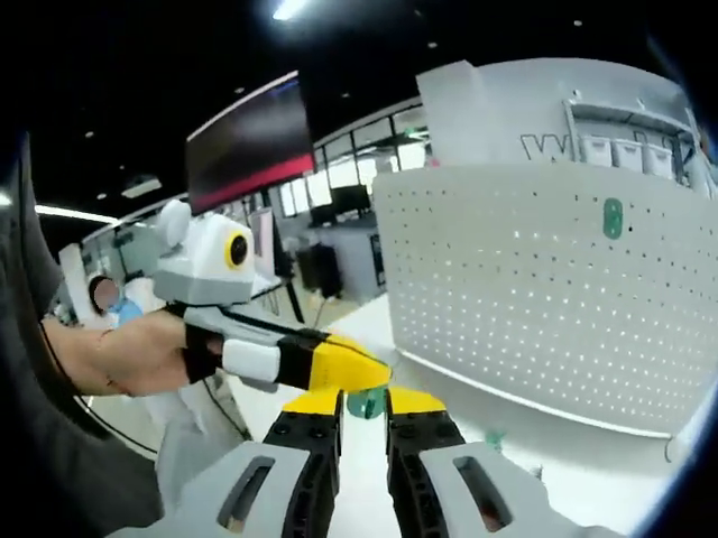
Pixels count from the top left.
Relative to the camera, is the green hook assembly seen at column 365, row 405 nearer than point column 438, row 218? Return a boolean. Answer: true
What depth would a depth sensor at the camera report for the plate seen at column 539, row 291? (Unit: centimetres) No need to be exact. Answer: 24cm
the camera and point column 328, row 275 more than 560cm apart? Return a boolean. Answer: false
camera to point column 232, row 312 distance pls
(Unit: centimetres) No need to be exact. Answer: 15cm
